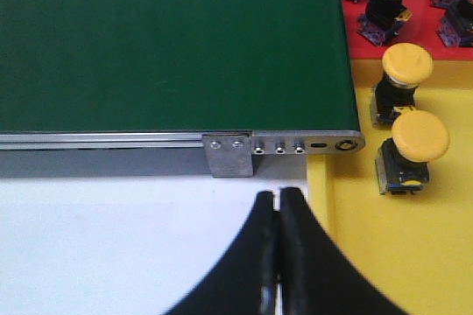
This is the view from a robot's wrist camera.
To slip past the yellow tray at <464, 251> without contact, should the gripper travel along the left or right part of the frame? Answer in JSON. -> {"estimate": "left"}
If the arm reached for the image centre instead of the yellow tray at <464, 251>, which way would it need to shift to reach the yellow tray at <464, 251>, left or right? Answer in JSON. -> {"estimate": "right"}
